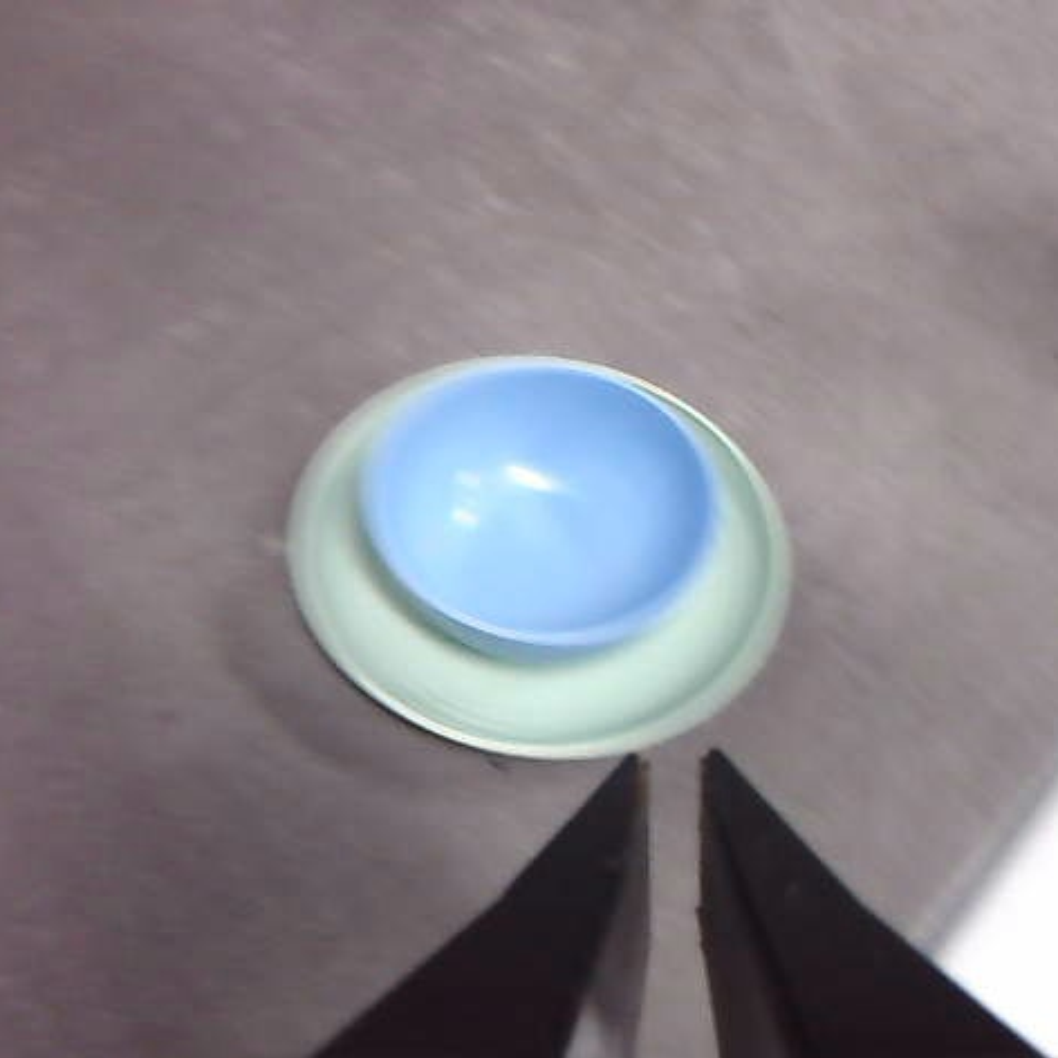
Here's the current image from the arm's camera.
Quick one: is the bowl at (541,503) under 30 cm wide? Answer yes or no. Answer: yes
What's the depth of the plate at (617,700) in this frame? Answer: 40.8 cm
